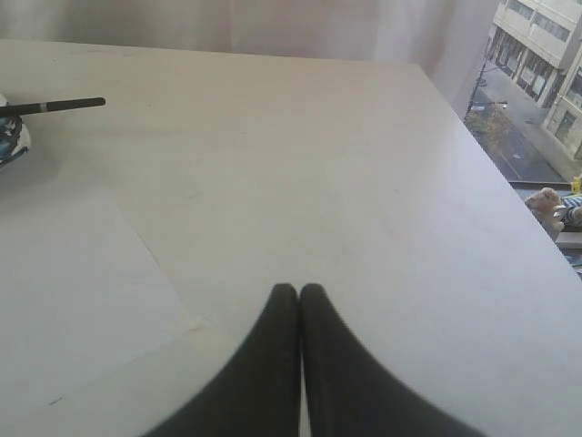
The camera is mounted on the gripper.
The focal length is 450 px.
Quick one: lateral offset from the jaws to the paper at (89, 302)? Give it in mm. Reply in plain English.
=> Measured left/right from the fingertips, the paper at (89, 302) sits 131 mm to the left.
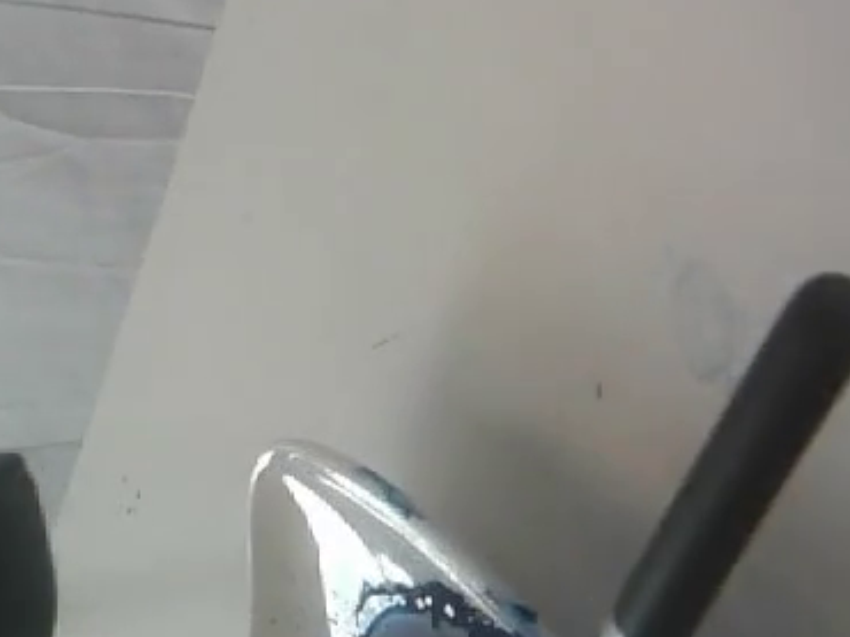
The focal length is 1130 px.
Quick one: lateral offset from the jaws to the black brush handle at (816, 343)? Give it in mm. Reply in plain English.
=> Measured left/right from the fingertips, the black brush handle at (816, 343) sits 30 mm to the right.
